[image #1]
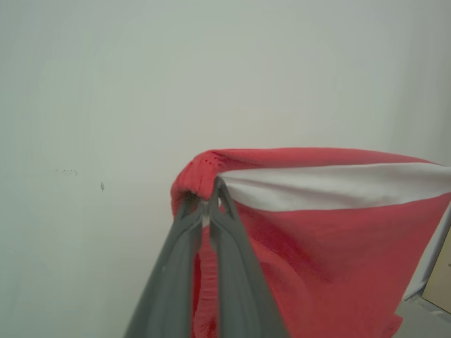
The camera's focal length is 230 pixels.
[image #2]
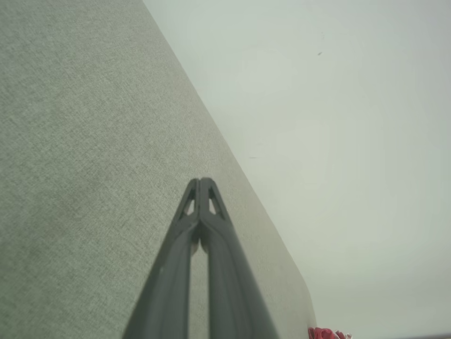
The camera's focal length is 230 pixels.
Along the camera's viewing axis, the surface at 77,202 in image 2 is 15 cm out.
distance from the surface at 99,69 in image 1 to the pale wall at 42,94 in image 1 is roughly 7 cm
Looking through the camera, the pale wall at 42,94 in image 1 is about 22 cm away.
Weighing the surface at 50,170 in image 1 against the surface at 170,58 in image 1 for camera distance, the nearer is the surface at 50,170 in image 1.
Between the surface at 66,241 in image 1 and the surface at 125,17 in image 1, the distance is 29 cm.
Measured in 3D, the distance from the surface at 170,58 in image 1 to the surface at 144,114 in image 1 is 9 cm.
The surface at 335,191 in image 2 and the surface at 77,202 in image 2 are 74 cm apart.
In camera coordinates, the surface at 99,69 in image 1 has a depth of 26 cm.
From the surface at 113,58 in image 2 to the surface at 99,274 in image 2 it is 23 cm.
